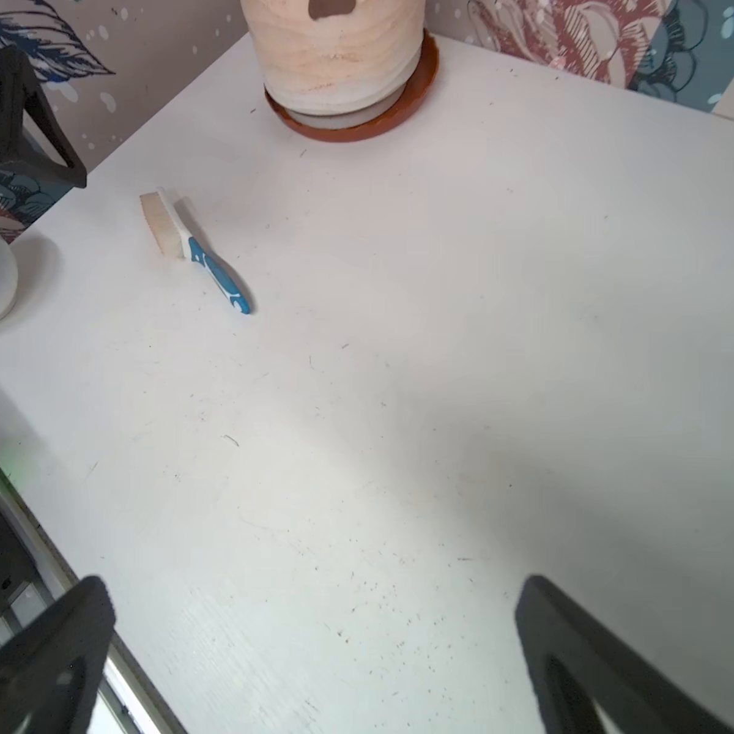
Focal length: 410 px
Could you estimate how far the blue handle is from the camera?
=> about 41.1 centimeters
What's the horizontal offset of the blue handle from the tool tip in this view?
=> 8.4 centimeters to the left
